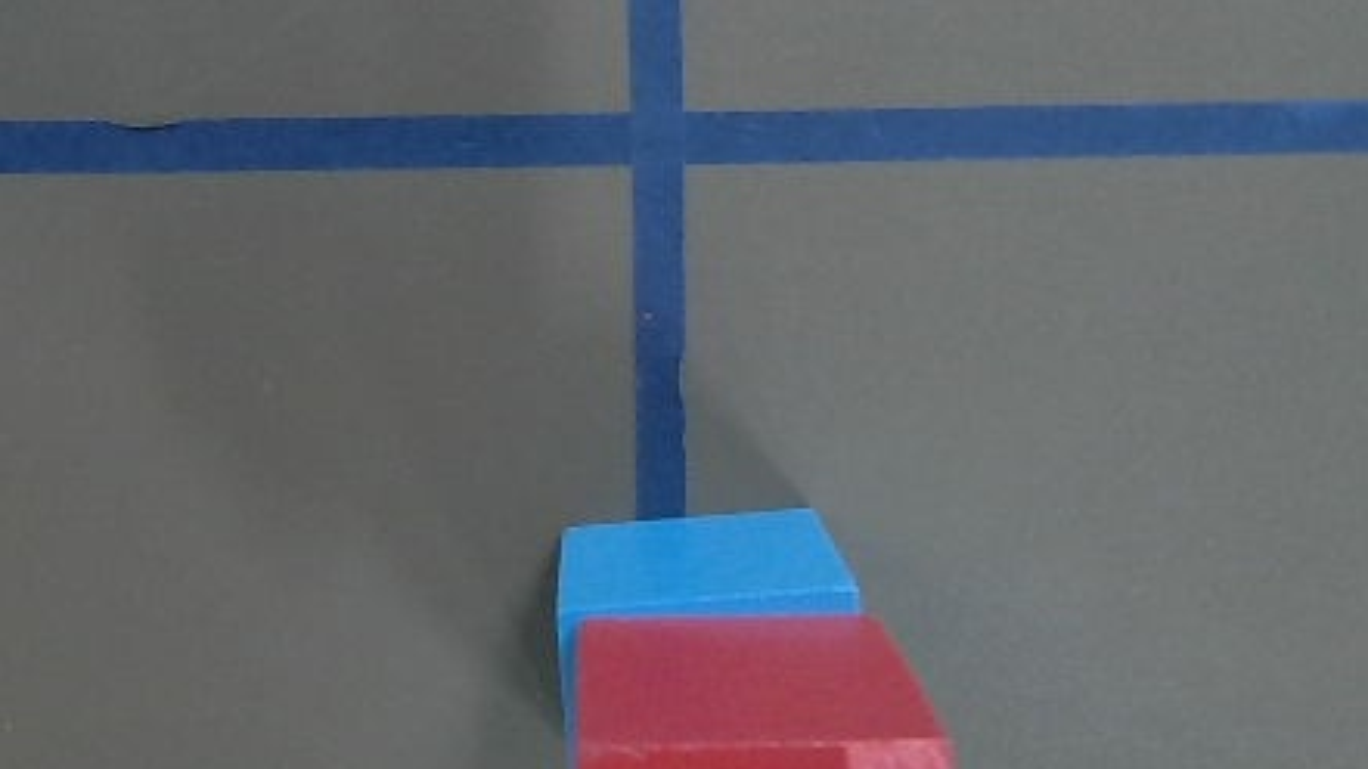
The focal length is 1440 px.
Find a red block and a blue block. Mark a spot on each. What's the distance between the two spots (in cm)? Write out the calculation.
Red block: at (736, 742), depth ≈ 19.0 cm
Blue block: at (749, 559), depth ≈ 25.6 cm
Offset across the image ≈ 1.5 cm
Depth offset = 25.6 - 19.0 = 6.6 cm
Distance = √(offset across the image² + depth offset²) = √(1.5² + 6.6²) = 6.8 cm
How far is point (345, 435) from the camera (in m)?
0.28
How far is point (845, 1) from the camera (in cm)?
27.1
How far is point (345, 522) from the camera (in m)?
0.28
